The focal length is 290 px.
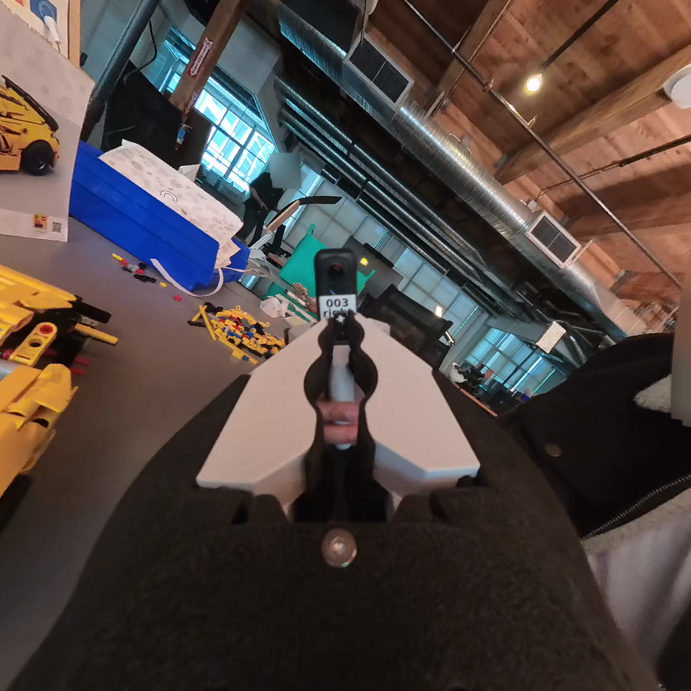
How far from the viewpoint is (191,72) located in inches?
134.72

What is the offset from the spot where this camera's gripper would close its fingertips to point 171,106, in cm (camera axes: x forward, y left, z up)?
(110.7, 75.8, 102.5)

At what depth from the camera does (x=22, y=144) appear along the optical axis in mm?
295

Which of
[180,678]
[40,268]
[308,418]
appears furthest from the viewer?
[40,268]

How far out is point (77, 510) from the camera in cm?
14.7

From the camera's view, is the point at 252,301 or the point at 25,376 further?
the point at 252,301

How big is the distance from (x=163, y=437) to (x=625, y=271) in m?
5.888

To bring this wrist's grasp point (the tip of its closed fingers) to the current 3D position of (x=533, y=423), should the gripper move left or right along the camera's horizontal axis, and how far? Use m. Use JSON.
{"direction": "right", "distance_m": 0.212}

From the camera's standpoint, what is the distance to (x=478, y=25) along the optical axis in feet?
7.465

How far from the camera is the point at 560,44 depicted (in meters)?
2.380

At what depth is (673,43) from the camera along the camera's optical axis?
1997 mm

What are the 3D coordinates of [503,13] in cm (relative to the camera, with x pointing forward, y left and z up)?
(222.6, -121.2, 255.2)

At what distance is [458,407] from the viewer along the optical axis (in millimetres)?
83

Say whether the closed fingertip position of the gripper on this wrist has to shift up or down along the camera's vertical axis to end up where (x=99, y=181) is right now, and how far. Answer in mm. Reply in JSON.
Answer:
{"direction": "up", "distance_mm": 236}

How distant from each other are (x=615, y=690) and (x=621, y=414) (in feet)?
1.090

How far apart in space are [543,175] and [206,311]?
15.058 feet

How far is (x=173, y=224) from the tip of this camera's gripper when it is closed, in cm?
45.3

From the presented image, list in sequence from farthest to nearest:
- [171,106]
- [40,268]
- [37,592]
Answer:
[171,106], [40,268], [37,592]

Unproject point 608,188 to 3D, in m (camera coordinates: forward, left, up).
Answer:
(3.223, -2.927, 1.750)

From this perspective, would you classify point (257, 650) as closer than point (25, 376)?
Yes

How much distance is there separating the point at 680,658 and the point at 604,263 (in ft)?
17.833

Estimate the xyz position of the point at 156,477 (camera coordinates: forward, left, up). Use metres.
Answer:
(0.064, 0.042, -0.029)

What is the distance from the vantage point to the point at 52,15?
31.9 centimetres

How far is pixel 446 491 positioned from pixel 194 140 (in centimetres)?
490.7

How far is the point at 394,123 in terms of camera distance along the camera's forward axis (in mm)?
3247

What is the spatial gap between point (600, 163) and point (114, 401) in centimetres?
445.6
